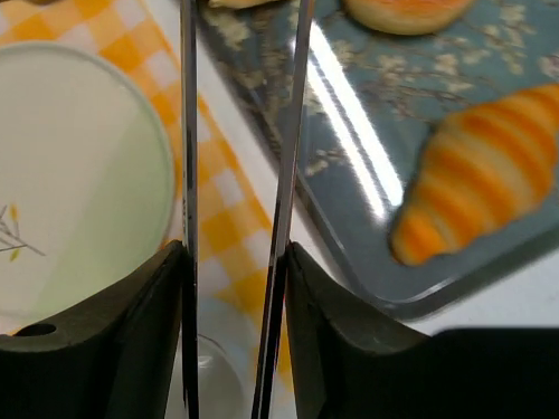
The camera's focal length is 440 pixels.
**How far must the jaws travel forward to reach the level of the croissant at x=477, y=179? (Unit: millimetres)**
102 millimetres

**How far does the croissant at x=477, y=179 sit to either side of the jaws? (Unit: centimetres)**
14.5 centimetres to the right

